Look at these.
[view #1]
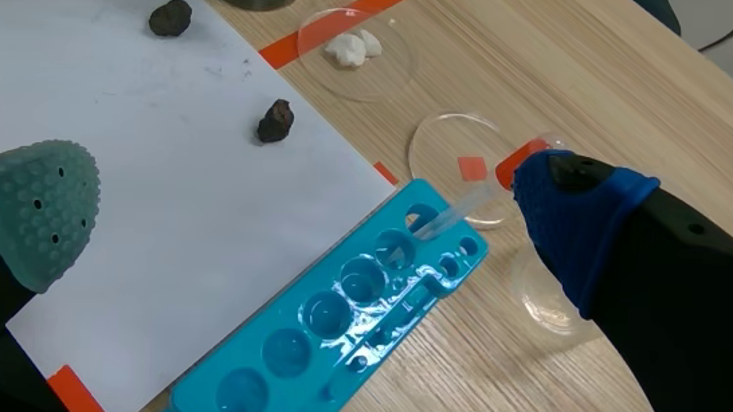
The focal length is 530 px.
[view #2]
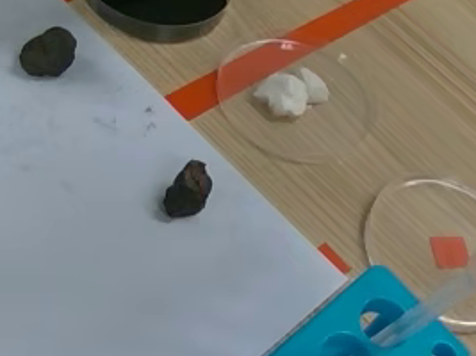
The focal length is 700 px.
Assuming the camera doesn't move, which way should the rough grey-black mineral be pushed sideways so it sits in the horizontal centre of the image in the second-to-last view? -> Right.
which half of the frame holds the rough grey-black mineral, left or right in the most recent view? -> Left.
